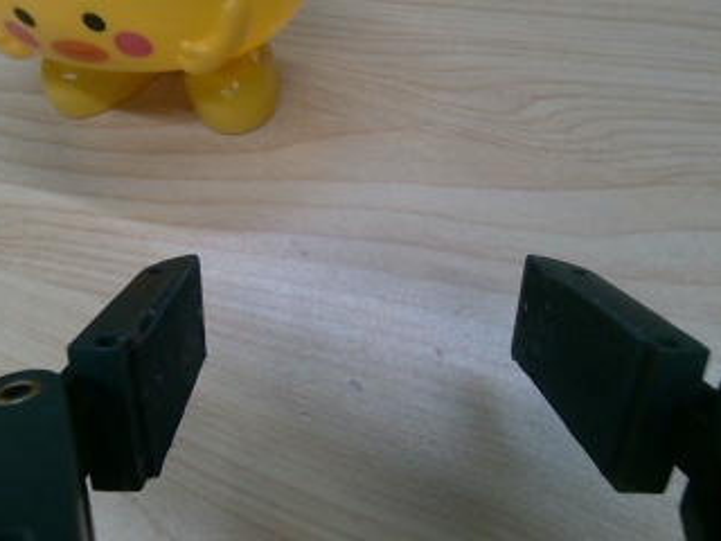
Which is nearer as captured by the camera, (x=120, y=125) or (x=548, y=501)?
(x=548, y=501)

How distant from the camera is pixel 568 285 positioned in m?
0.087

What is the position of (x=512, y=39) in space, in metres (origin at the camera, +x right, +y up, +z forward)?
(0.055, 0.085, 0.184)

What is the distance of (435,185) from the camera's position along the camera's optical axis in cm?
15.1

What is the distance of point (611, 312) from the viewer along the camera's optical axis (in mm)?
79

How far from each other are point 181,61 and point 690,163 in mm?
151

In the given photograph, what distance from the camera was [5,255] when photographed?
0.143 metres

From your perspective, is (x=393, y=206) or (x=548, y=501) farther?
(x=393, y=206)

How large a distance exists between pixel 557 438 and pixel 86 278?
0.133m

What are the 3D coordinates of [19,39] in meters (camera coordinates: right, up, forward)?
(-0.099, 0.067, 0.133)

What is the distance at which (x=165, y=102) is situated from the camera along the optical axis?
0.567 feet

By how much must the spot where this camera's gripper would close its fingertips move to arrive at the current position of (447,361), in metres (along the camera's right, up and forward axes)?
(0.022, -0.016, 0.012)

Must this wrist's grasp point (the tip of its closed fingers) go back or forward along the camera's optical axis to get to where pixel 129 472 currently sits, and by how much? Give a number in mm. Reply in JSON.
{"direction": "back", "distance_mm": 45}

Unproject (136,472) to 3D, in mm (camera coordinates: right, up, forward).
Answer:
(-32, -29, 68)

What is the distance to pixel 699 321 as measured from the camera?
130mm

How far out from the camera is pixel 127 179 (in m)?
0.156

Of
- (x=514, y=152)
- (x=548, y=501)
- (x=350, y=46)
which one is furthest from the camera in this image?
(x=350, y=46)

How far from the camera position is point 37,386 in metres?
0.062

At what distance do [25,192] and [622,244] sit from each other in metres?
0.186

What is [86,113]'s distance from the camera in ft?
0.558

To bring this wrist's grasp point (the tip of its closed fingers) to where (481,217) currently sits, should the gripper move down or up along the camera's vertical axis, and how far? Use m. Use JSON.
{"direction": "up", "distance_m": 0.022}

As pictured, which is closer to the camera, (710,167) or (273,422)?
(273,422)

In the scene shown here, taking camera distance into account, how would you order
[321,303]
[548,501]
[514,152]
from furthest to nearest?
[514,152] > [321,303] > [548,501]

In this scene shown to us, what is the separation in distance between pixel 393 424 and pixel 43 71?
16.7 cm

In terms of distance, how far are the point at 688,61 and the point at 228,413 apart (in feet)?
0.613

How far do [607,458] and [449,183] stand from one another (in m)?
0.093

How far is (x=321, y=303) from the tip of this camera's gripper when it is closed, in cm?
2.3
